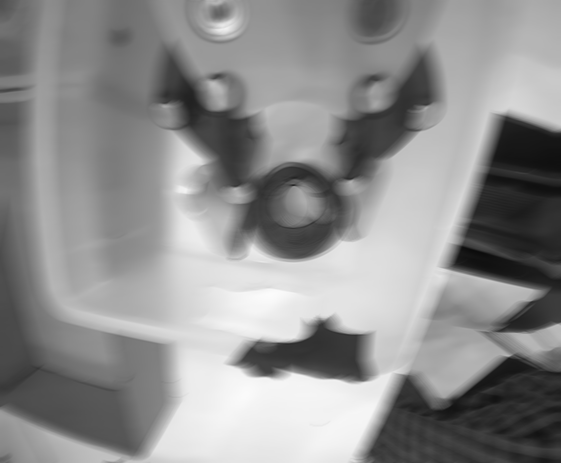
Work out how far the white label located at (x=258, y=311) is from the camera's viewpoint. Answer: I'd say 0.131 metres.
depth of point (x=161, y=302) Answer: Maybe 0.125 metres.
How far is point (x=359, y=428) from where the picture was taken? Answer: Close to 0.244 metres.
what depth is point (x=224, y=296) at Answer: It's roughly 0.142 metres from the lens.
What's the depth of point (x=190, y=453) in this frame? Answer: Its depth is about 0.268 metres.
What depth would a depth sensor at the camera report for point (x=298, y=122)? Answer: About 0.169 metres from the camera.
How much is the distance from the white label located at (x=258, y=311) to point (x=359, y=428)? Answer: approx 0.242 metres
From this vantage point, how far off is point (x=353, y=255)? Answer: The camera is 0.191 metres from point (x=353, y=255).
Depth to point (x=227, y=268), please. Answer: Roughly 0.183 metres.
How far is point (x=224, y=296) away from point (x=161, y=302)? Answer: The distance is about 0.039 metres.
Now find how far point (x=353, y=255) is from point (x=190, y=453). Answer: Close to 0.363 metres.
